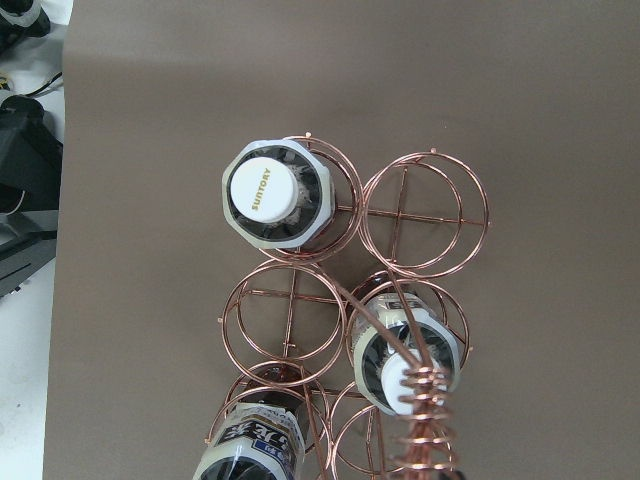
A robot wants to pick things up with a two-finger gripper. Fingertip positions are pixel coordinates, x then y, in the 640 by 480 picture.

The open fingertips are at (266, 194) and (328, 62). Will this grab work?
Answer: No

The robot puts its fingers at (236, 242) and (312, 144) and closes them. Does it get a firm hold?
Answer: Yes

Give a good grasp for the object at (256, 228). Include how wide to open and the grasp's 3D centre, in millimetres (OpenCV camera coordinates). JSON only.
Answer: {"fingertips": [[251, 262], [307, 130]], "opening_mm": 83, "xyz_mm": [-24, -27, 271]}

